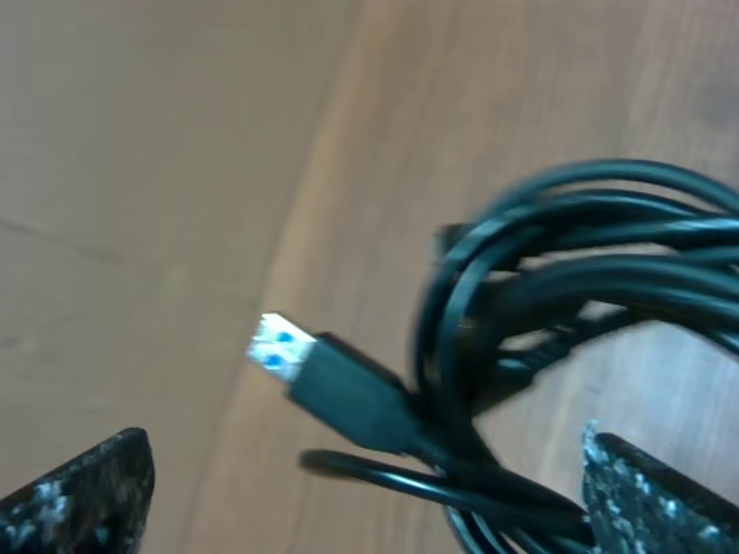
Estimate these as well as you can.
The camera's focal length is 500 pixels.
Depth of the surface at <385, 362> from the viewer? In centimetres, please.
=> 44.8 cm
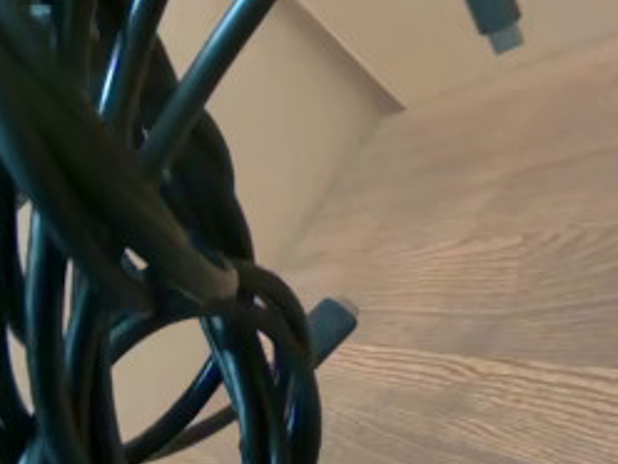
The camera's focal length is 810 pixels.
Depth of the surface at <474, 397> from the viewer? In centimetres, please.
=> 59.3 cm
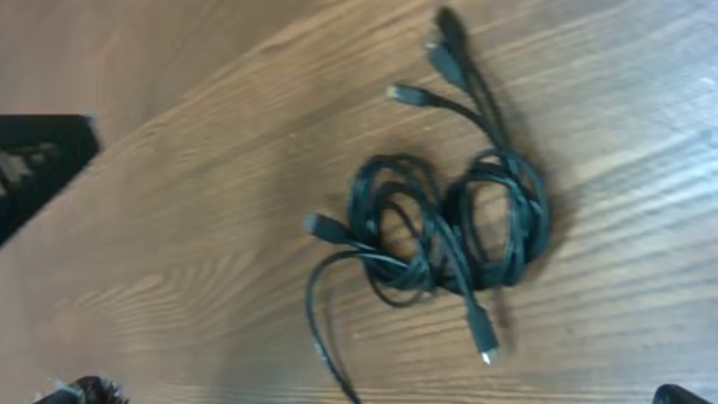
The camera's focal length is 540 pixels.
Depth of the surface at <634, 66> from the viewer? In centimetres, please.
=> 25.6 cm
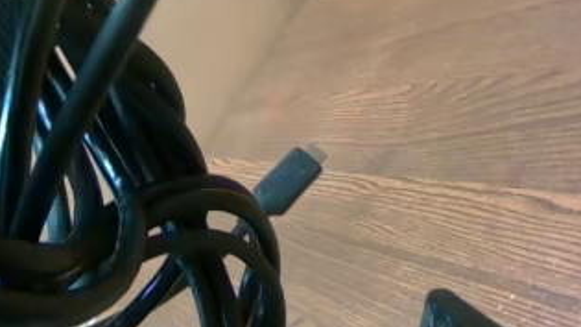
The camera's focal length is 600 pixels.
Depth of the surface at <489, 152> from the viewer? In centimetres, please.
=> 53.7 cm
